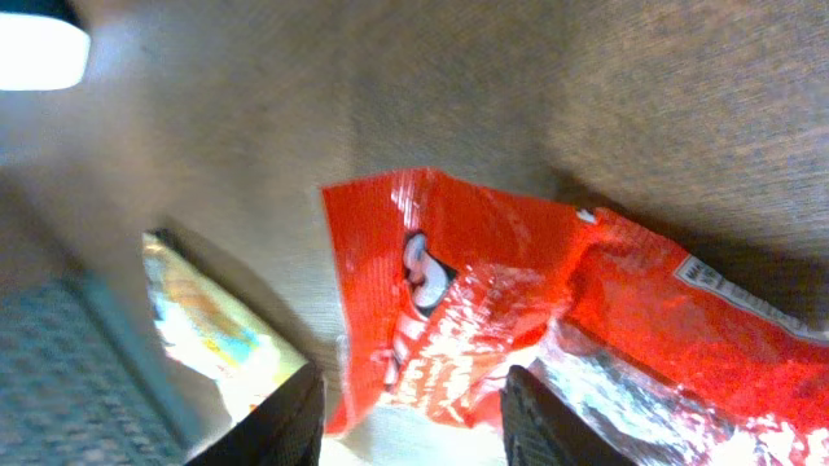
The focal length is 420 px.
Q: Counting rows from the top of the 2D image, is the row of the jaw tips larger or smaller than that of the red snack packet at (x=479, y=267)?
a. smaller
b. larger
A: b
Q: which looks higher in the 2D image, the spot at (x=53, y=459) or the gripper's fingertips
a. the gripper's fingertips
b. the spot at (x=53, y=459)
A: a
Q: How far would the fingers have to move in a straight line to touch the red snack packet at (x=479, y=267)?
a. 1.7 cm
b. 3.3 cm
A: b
